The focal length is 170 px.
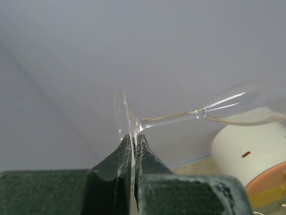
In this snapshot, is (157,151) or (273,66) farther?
(157,151)

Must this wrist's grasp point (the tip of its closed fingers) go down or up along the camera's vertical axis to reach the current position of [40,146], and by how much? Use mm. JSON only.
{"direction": "down", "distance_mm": 70}

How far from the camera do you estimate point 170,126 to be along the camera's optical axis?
641mm

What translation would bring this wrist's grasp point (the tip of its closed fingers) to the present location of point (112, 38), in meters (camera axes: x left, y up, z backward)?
(0.078, 0.205, -0.298)

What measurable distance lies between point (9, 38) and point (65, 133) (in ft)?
0.948

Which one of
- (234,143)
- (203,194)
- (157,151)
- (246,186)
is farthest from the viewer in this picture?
(157,151)

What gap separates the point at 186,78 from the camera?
53.0 cm

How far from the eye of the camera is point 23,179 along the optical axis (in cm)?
3.2

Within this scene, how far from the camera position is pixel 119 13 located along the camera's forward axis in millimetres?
415

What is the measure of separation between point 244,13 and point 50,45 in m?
0.502

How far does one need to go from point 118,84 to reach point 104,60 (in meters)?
0.083

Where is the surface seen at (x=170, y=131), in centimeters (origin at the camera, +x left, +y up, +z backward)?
(-9.3, -8.6, -65.3)

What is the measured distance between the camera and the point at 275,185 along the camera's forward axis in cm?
41.4

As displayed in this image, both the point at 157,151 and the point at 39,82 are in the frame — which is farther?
the point at 157,151

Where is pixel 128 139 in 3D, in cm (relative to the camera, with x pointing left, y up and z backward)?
(1.3, -2.3, -13.1)

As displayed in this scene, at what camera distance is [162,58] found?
1.603ft

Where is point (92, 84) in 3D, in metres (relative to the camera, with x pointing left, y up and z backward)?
(0.157, 0.073, -0.516)

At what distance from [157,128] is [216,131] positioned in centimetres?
23.3

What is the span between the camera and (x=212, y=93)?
567mm

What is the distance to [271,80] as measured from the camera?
55.4 centimetres

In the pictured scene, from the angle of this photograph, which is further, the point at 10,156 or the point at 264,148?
the point at 264,148

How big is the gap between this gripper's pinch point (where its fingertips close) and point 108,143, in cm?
54.5

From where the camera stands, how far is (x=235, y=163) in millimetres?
452

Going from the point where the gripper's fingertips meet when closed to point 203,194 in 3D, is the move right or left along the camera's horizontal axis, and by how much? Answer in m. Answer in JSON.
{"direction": "right", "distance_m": 0.019}

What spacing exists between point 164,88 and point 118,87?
141 mm

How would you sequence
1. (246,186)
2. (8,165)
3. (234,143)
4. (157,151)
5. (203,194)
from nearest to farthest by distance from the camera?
(203,194), (8,165), (246,186), (234,143), (157,151)

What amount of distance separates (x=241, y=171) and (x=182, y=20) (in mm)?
407
